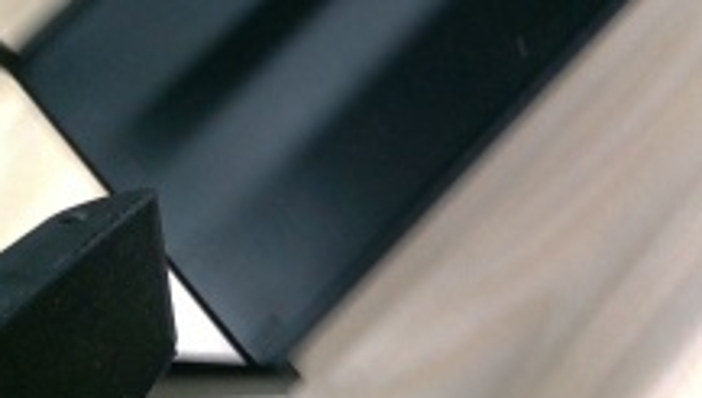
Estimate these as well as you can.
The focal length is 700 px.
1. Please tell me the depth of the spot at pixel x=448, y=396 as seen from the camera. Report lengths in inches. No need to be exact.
The spot at pixel x=448, y=396 sits 12 inches from the camera.
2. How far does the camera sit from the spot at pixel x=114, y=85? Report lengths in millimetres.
Measured from the camera, the spot at pixel x=114, y=85 is 383 millimetres away.
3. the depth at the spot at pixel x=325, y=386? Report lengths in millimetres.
In this image, the depth of the spot at pixel x=325, y=386 is roughly 330 millimetres.
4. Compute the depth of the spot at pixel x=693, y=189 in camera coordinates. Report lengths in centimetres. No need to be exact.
The spot at pixel x=693, y=189 is at a depth of 30 centimetres.
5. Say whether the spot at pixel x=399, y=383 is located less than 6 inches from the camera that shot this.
no
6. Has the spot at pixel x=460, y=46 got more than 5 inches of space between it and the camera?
yes
